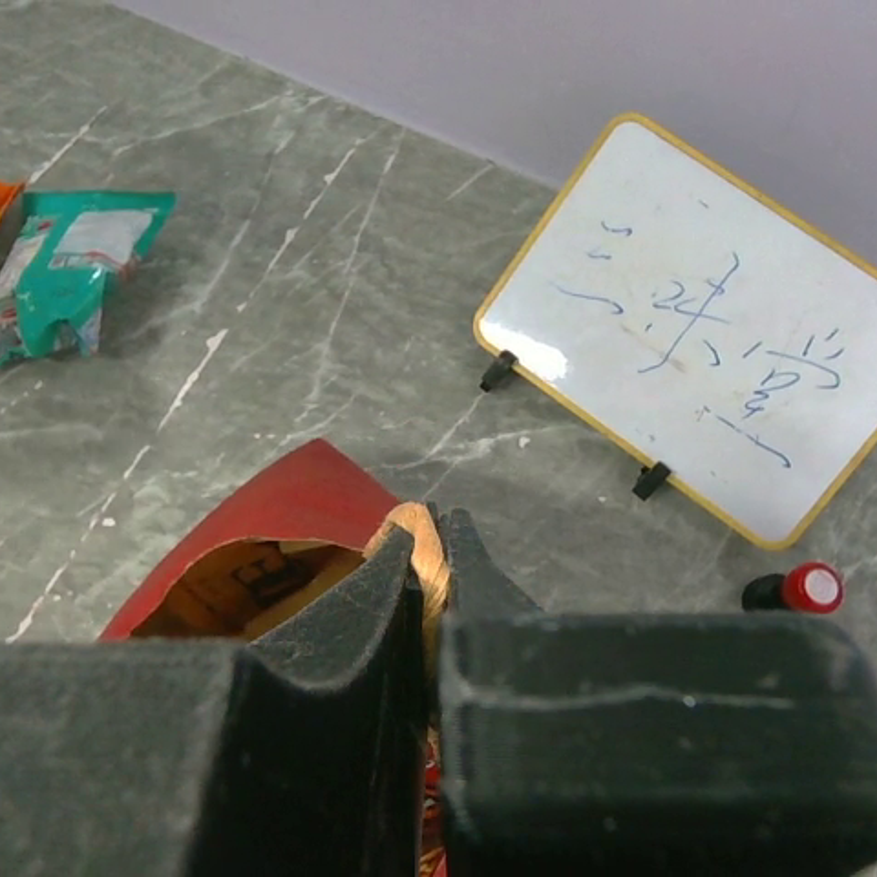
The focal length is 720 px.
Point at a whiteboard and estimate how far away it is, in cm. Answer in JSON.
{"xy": [667, 302], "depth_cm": 54.4}
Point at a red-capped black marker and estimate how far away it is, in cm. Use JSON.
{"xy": [813, 585], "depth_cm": 48.0}
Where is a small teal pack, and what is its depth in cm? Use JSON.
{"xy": [79, 242], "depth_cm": 53.5}
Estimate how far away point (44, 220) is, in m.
0.569
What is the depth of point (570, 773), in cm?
3.0
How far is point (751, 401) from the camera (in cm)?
53.7
